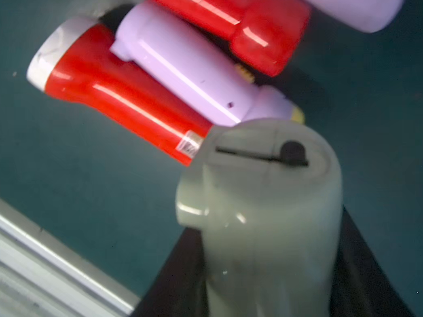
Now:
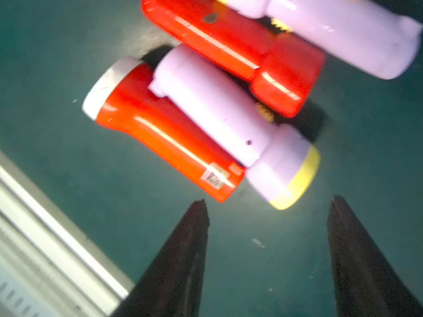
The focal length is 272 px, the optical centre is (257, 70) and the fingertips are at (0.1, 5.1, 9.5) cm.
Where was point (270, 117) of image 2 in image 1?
[251, 78]
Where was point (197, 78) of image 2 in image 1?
[169, 37]
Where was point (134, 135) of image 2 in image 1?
[95, 106]
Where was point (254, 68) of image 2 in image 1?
[234, 24]
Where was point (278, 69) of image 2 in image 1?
[260, 24]
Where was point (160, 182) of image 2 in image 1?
[126, 160]
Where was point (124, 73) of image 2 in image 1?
[77, 34]
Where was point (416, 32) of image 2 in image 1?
out of view
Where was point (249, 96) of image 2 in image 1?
[228, 57]
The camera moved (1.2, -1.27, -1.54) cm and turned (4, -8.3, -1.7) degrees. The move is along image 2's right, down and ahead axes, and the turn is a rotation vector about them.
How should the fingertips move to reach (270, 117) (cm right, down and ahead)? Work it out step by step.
Same point in image 1: (251, 78)
Lens distortion: small
With the camera's turn undone = (251, 78) rotated by (-4, 8.3, 1.7) degrees = (290, 98)
Shift in x = 290 - 270 = 20 px
Pixels from centre = 290 - 257 = 33 px
Depth = (focal length * move right - pixels from centre * move ahead) / shift = (272 * 1.2 - 33 * (-1.54)) / 20 = (326.4 - (-50.82)) / 20 = 377.22 / 20 = 18.9 cm
Right of the camera ~ 0.9 cm
Down from the camera ~ 3.0 cm
From the fingertips = (right, down, depth) - fingertips = (0.9, 3.0, 18.9) - (0.1, 5.1, 9.5) = (0.8, -2.1, 9.4) cm
Is that point where the fingertips would close? no
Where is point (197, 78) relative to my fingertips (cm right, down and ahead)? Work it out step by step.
Same point in image 1: (169, 37)
Lens distortion: small, but non-square pixels can throw off triangulation
Depth ~ 18.5 cm
Right of the camera = (x - centre x) * depth / focal length = (197 - 257) * 18.5 / 272 = -4.1 cm
Down from the camera = (y - centre y) * depth / focal length = (78 - 70) * 18.5 / 272 = 0.5 cm
From the fingertips = (right, down, depth) - fingertips = (-4.1, 0.5, 18.5) - (0.1, 5.1, 9.5) = (-4.2, -4.6, 9.0) cm
Is that point where the fingertips would close? no
